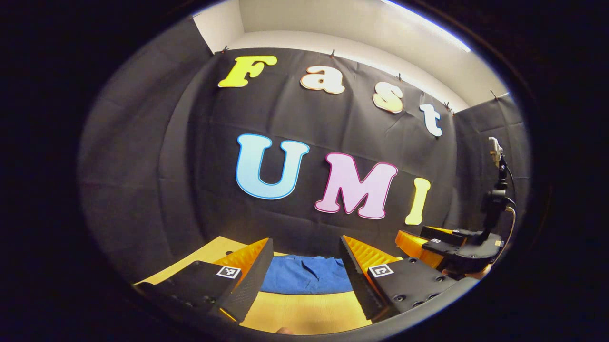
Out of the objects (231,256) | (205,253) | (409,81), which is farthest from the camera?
(409,81)

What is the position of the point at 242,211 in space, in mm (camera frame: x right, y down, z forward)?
(-287, 196, 654)

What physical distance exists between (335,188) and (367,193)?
0.163 meters

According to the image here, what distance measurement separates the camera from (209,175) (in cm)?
65.2

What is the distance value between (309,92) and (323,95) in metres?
0.076

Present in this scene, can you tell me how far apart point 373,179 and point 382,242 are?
39.3 centimetres

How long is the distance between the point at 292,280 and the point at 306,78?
3.457 feet

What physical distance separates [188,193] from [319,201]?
690 millimetres

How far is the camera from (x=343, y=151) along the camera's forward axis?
26.77 inches

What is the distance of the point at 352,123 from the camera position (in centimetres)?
68.0

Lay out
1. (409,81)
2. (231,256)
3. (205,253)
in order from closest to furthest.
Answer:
(231,256)
(205,253)
(409,81)

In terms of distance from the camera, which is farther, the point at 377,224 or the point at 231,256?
the point at 377,224

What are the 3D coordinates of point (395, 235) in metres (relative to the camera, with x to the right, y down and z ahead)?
(0.484, 0.367, 0.641)

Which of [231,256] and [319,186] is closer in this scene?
[231,256]

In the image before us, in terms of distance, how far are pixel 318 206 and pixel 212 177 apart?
0.528m

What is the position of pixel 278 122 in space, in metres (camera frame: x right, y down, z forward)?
(-0.121, -0.284, 0.683)

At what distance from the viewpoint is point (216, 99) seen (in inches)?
26.43

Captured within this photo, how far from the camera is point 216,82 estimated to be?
656 mm

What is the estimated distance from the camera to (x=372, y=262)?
74mm

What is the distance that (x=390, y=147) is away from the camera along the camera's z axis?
0.685 m

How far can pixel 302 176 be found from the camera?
0.666 m

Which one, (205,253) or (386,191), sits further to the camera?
(386,191)

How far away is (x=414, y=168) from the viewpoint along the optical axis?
2.122 ft
